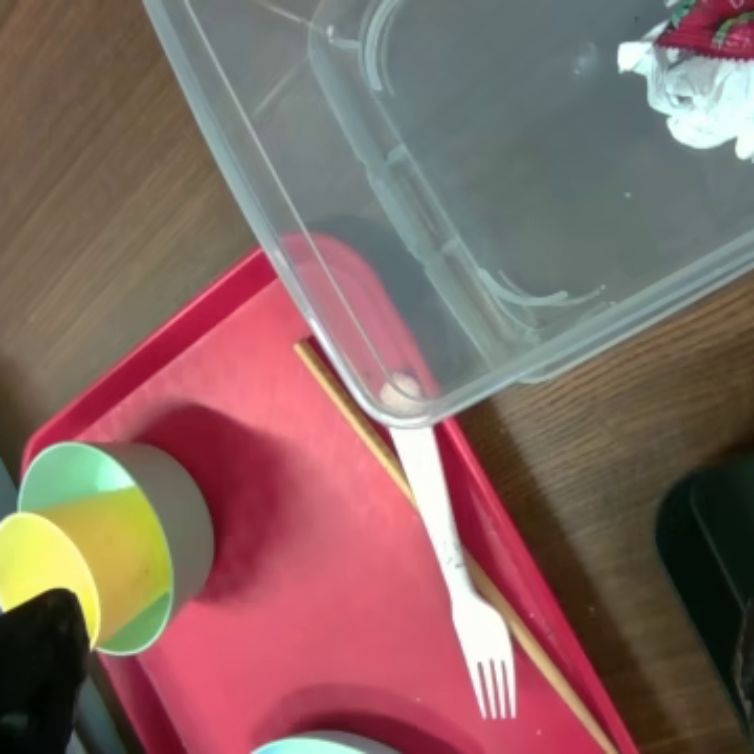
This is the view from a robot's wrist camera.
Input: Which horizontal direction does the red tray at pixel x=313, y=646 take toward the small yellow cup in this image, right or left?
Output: Left
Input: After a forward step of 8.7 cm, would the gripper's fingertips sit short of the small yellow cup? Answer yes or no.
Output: Yes
